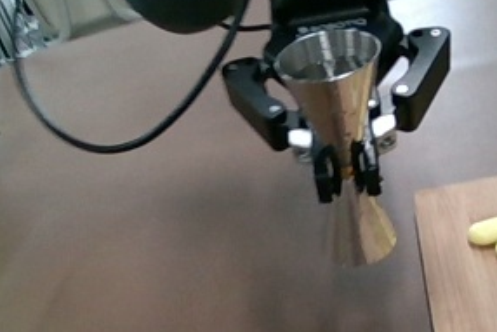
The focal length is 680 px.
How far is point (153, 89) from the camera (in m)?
1.011
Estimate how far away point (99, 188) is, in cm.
73.7
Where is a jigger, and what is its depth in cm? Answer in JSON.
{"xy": [327, 68], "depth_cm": 31.2}
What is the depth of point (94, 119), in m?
0.964
